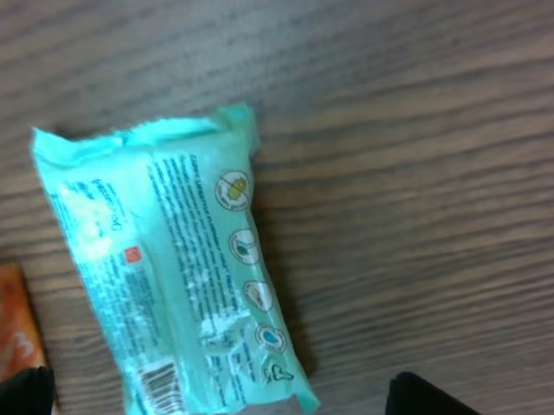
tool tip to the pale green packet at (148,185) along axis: 6.2 centimeters
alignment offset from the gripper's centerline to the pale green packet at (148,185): 2.4 centimeters left and 2.8 centimeters up
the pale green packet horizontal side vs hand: left
